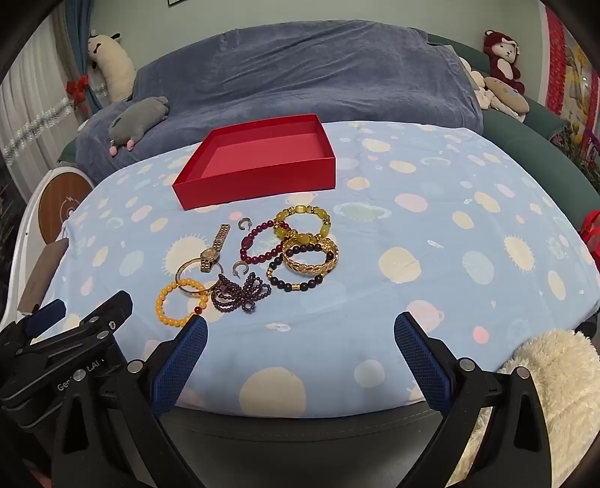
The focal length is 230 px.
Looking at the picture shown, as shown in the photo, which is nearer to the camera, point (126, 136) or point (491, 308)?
point (491, 308)

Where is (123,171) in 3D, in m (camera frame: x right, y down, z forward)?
(-0.560, -0.254, 0.541)

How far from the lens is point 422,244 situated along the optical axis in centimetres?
24.3

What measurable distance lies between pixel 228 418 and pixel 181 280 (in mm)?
159

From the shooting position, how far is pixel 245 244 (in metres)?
0.265

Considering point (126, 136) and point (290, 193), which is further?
point (126, 136)

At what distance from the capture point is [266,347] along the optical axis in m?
0.186

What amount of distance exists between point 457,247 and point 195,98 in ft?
5.022

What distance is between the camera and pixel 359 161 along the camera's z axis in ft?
1.236

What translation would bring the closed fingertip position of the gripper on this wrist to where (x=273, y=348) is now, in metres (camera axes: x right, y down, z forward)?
(-0.024, 0.045, 0.055)

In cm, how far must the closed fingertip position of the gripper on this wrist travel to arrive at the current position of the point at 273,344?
7.6

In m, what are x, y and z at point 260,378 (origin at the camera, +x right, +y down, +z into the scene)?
(-0.033, 0.102, 0.168)

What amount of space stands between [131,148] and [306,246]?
1199 millimetres

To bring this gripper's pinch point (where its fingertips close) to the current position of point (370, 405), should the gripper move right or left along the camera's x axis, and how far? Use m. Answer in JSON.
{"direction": "right", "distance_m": 0.051}

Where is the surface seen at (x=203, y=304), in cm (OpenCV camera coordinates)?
(-10.0, 5.2, 21.8)

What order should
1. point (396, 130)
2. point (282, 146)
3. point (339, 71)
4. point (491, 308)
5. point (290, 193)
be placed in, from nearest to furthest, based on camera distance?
point (491, 308) < point (290, 193) < point (282, 146) < point (396, 130) < point (339, 71)

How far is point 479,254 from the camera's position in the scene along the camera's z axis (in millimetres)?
222

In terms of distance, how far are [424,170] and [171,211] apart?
0.438 metres

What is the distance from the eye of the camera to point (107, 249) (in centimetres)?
29.9

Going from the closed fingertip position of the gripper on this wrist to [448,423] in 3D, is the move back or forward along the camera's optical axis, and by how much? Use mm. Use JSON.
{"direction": "back", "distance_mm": 90}

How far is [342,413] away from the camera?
144mm

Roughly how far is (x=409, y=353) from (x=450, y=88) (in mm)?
1477

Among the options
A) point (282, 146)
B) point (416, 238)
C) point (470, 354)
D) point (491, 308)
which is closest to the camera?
point (470, 354)

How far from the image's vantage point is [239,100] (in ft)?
3.359

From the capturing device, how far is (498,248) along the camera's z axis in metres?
0.223

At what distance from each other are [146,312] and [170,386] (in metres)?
0.199

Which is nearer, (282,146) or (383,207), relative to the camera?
(383,207)
